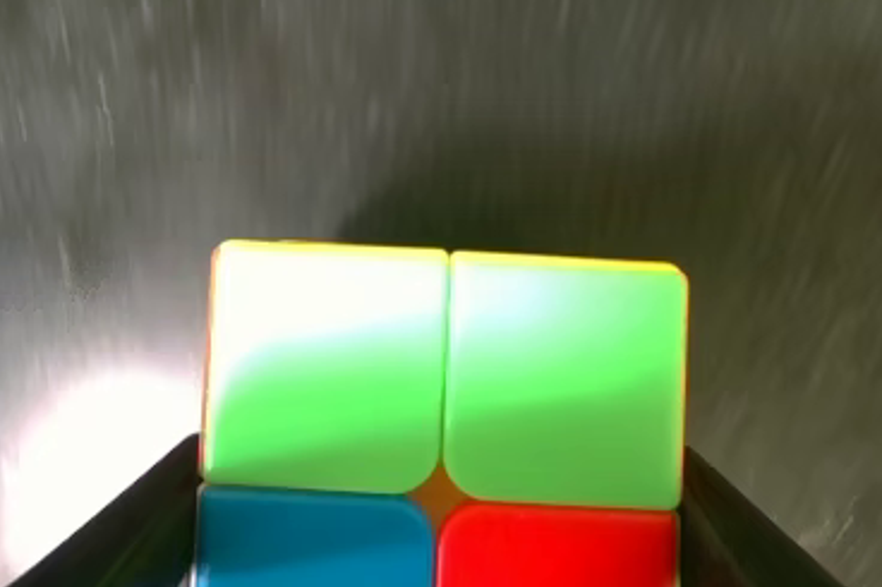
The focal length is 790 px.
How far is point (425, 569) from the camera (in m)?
0.082
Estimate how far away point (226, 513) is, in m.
0.082
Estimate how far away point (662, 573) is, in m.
0.083
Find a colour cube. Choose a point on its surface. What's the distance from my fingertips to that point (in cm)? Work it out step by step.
Where the fingertips would meet: at (439, 457), depth ≈ 9.9 cm
Colour cube: at (444, 408), depth ≈ 8.5 cm
Forward = object depth − fingertip depth = 8.5 − 9.9 = -1.4 cm
Right of the fingertips ≈ 0.1 cm
Down from the fingertips ≈ -1.0 cm
Total distance = √(forward² + right² + down²) = √((-1.4)² + 0.1² + (-1.0)²) = 1.7 cm
